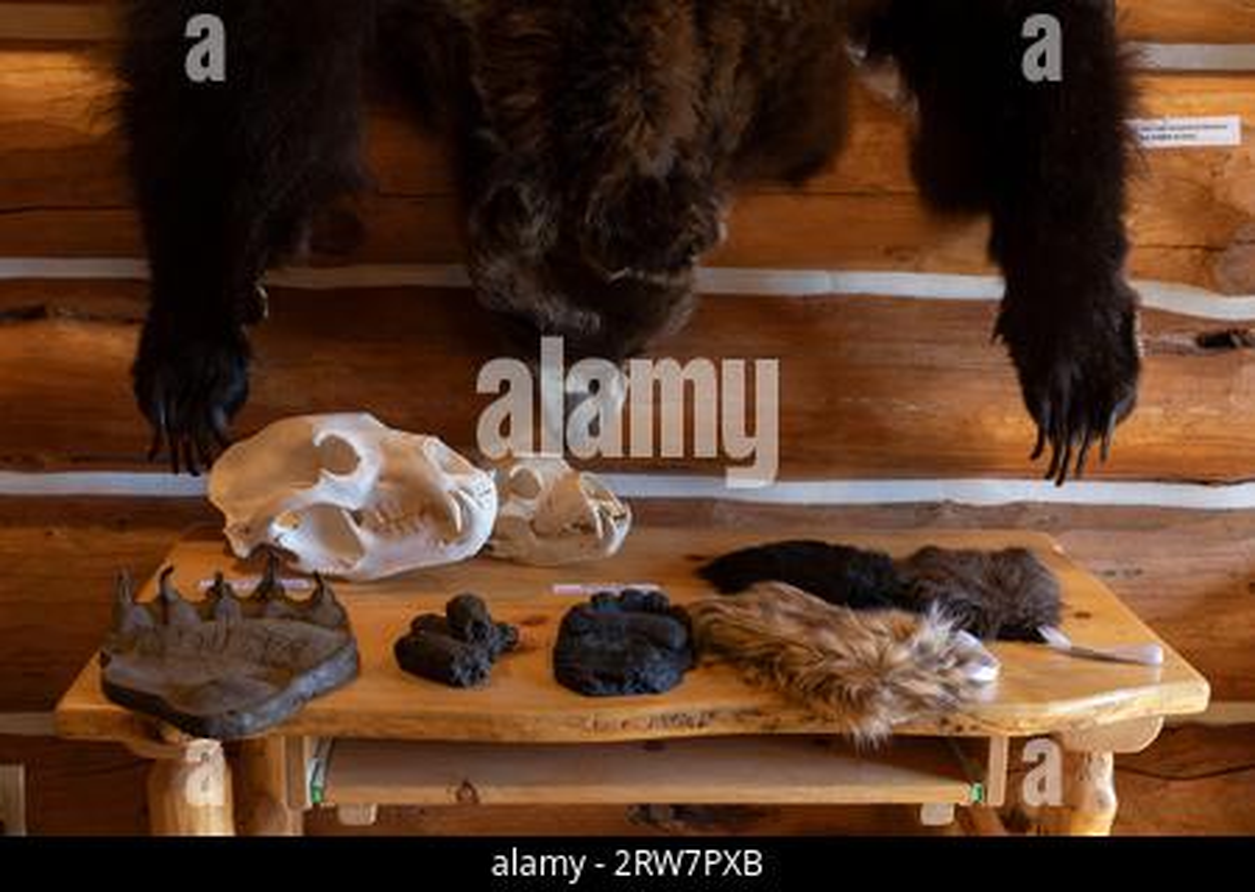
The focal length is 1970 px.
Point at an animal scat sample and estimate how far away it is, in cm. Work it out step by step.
Pixel: (623, 645)
Opposite edges: (553, 656), (690, 636)
Size in pixels = sqrt((690 - 553)^2 + (656 - 636)^2) = 138 px
Real size: about 14.0 cm
Distance from the camera = focal length * real size / size in pixels = 1970 * 14.0 / 138 = 199.9 cm
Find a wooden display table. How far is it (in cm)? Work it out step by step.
Pixel: (642, 731)
Opposite edges: (65, 723), (1203, 698)
Size in pixels = sqrt((1203 - 65)^2 + (723 - 698)^2) = 1138 px
Real size: about 117.4 cm
Distance from the camera = focal length * real size / size in pixels = 1970 * 117.4 / 1138 = 203.2 cm
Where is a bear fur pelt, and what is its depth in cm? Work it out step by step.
Pixel: (846, 656)
Opposite edges: (693, 623), (985, 687)
Size in pixels = sqrt((985 - 693)^2 + (687 - 623)^2) = 299 px
Real size: about 30.1 cm
Distance from the camera = focal length * real size / size in pixels = 1970 * 30.1 / 299 = 198.3 cm
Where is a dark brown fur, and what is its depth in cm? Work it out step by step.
Pixel: (985, 592)
Opposite edges: (902, 572), (1061, 609)
Size in pixels = sqrt((1061 - 902)^2 + (609 - 572)^2) = 163 px
Real size: about 17.8 cm
Distance from the camera = focal length * real size / size in pixels = 1970 * 17.8 / 163 = 215.1 cm
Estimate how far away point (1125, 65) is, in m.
2.128
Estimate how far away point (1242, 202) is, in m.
2.488
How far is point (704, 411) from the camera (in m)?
2.526
